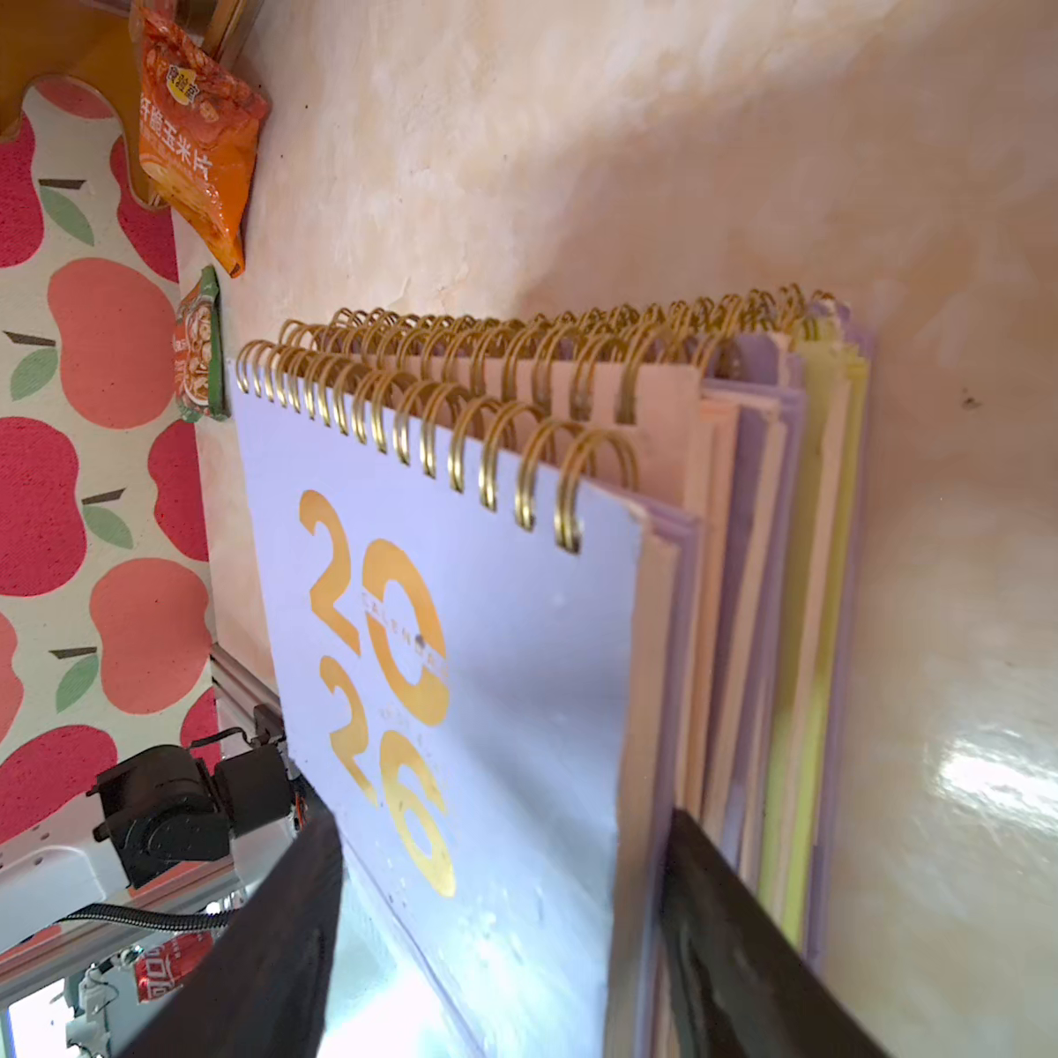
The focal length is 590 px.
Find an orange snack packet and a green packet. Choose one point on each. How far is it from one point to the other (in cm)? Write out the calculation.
Orange snack packet: at (203, 112), depth ≈ 43.4 cm
Green packet: at (197, 343), depth ≈ 60.6 cm
Offset in the image plane ≈ 14.3 cm
Depth offset = 60.6 − 43.4 = 17.2 cm
Straight-line distance = √(offset in the image plane² + depth offset²) = √(14.3² + 17.2²) = 22.4 cm
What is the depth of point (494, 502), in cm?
10.5
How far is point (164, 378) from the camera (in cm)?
76.2
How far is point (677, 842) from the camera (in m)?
0.096
